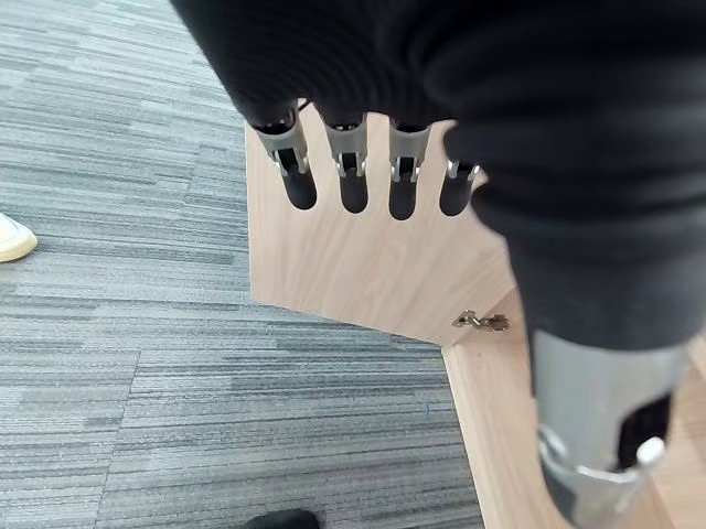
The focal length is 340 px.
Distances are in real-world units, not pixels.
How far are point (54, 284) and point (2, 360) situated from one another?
0.140 m

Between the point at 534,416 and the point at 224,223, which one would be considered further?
the point at 224,223

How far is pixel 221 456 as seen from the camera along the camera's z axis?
0.508 m

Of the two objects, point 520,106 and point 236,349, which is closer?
point 520,106

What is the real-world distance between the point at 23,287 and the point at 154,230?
224mm

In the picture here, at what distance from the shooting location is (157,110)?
906 mm

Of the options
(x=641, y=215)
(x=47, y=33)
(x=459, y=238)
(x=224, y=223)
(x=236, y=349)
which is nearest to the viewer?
(x=641, y=215)

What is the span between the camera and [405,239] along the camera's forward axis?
429mm

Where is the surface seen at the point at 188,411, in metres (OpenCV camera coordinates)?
(-0.264, 0.195, 0.530)

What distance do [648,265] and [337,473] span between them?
1.881 feet

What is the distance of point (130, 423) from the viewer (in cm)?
50.3

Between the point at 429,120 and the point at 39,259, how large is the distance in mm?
782

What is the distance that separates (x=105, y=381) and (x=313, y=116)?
19.81 inches

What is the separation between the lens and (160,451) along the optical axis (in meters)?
0.494

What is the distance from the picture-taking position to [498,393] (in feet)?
2.018

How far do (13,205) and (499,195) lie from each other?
36.03 inches

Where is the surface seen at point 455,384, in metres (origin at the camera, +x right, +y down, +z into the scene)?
(0.177, 0.188, 0.649)

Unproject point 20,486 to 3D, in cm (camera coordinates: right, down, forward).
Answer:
(-43.3, 25.8, 43.1)

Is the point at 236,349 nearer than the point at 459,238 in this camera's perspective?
No

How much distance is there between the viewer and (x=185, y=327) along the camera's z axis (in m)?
0.602

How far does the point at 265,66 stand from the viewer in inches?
2.77

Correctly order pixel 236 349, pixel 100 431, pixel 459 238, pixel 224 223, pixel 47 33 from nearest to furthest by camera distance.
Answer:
pixel 459 238 < pixel 100 431 < pixel 236 349 < pixel 224 223 < pixel 47 33

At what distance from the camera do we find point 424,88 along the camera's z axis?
0.067 m
